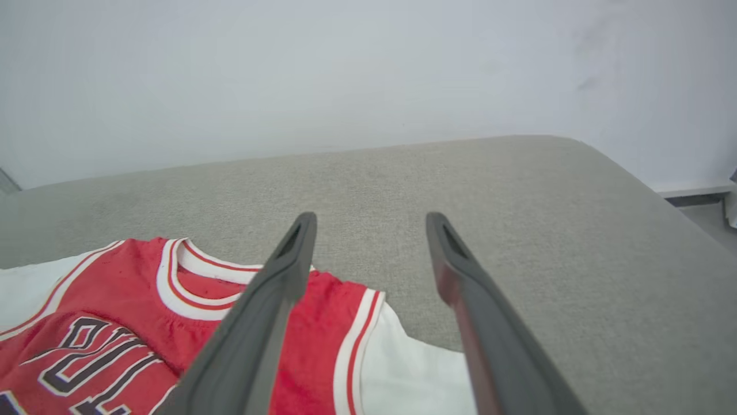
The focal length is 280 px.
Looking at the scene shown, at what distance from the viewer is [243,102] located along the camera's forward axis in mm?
563

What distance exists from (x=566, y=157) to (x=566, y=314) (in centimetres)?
26.0

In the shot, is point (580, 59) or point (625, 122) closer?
point (580, 59)

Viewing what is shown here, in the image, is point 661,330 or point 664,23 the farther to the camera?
point 664,23

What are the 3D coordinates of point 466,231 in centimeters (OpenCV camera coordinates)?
(9.7, 2.6, 27.4)

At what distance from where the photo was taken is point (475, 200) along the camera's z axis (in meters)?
0.309

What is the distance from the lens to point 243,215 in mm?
324

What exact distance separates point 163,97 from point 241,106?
157mm

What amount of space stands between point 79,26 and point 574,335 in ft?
2.754

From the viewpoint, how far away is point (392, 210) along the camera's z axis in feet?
1.008

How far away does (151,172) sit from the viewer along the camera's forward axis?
1.545ft

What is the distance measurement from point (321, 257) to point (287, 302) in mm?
186

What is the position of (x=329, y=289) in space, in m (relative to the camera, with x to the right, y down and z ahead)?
(-0.030, 0.067, 0.223)

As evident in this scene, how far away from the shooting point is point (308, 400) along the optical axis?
0.169 metres

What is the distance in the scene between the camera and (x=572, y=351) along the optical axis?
18.6 cm

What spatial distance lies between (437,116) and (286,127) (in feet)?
1.038

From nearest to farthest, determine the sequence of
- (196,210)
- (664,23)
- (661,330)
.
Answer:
(661,330), (196,210), (664,23)

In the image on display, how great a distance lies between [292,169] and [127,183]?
277 millimetres

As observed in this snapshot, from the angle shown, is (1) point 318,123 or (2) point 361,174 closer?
(2) point 361,174

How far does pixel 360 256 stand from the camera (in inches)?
10.20

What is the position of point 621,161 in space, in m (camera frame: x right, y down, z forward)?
(0.602, -0.102, 0.646)

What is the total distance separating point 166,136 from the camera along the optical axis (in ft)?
1.987

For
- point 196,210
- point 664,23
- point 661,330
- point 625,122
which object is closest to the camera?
point 661,330
